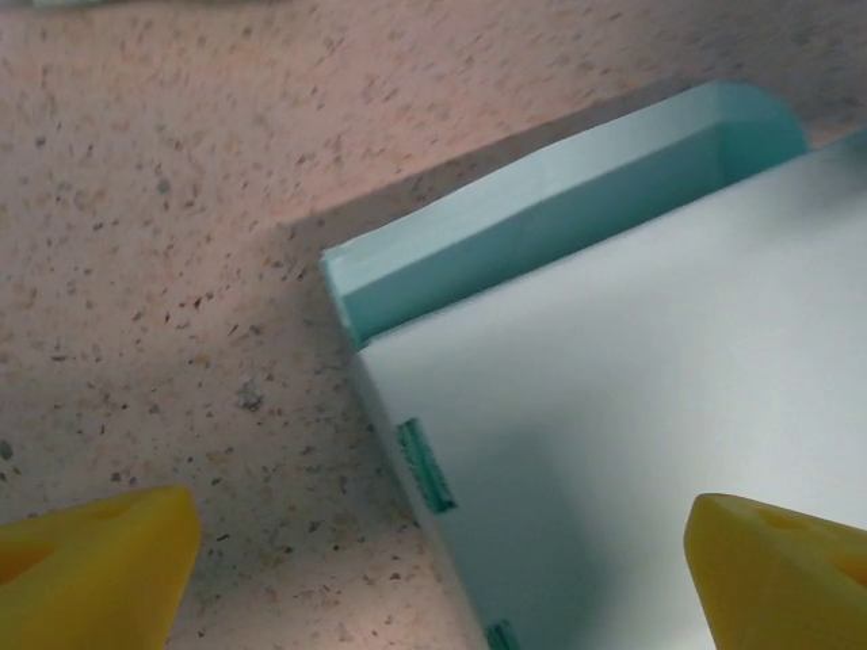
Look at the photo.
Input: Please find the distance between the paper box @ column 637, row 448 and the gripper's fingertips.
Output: 5.0 centimeters
